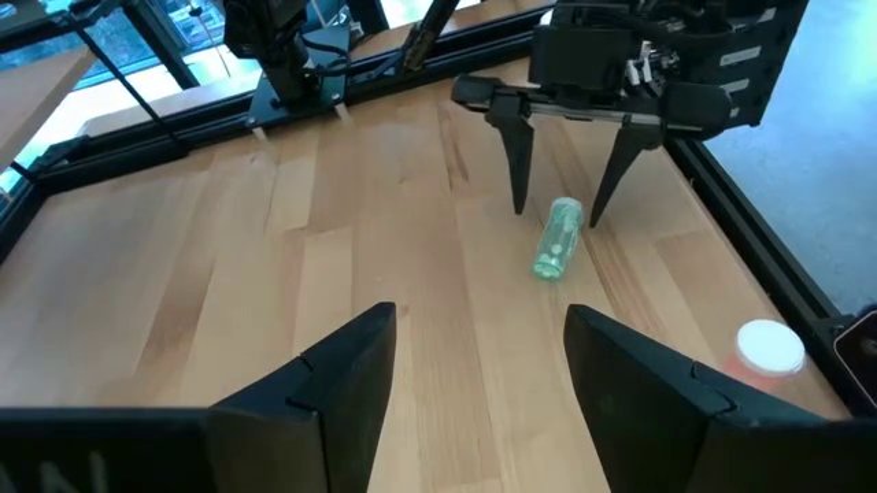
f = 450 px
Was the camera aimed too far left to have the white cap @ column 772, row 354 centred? yes
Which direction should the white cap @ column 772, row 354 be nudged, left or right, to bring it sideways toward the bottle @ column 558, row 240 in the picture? left
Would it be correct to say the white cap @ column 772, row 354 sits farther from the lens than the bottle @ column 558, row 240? no
